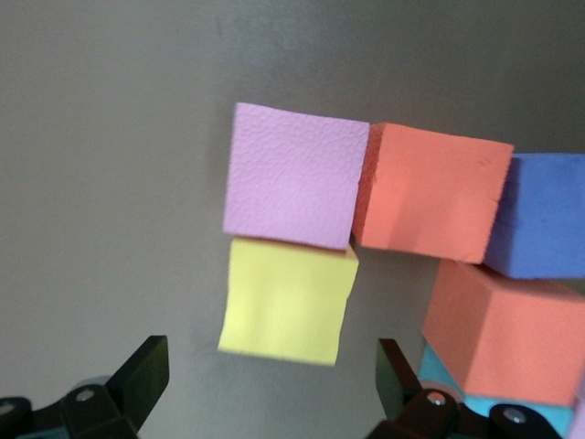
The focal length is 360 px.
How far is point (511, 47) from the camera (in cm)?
20.5
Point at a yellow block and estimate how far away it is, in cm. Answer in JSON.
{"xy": [288, 300], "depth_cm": 17.7}
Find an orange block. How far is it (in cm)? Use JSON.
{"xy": [429, 195], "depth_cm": 16.7}
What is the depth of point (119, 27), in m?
0.203
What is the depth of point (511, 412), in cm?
9.6
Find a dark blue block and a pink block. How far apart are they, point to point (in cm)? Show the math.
Dark blue block: pixel (545, 220), depth ≈ 17.0 cm
Pink block: pixel (294, 173), depth ≈ 16.1 cm
Difference across the image ≈ 12.3 cm
Depth difference = 17.0 − 16.1 = 0.9 cm
Distance = √(difference across the image² + depth difference²) = √(12.3² + 0.9²) = 12.3 cm
